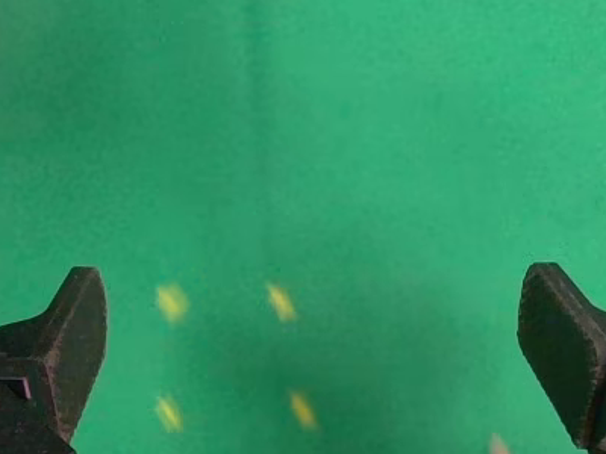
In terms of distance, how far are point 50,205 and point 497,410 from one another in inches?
11.28

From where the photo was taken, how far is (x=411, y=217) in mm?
399

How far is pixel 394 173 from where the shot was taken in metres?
0.404

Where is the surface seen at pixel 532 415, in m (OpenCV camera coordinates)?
(0.130, 0.107, 0.377)

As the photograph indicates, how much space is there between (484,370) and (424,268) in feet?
0.219

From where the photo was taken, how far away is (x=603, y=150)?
0.414 meters

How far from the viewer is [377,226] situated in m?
0.396

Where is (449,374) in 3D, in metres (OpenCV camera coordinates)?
(0.083, 0.085, 0.379)

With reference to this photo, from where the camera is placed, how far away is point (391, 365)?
379mm

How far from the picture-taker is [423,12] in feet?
1.417

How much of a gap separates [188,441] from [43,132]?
0.673ft

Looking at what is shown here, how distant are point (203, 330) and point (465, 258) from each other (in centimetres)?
16.0

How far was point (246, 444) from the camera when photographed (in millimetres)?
365

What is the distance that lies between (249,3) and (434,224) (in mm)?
184

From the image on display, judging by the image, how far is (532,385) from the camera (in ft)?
1.249

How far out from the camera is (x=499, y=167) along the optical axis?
1.341 feet

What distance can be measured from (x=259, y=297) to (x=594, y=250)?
0.659 feet

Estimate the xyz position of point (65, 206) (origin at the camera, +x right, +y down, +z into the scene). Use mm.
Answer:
(-142, -12, 389)
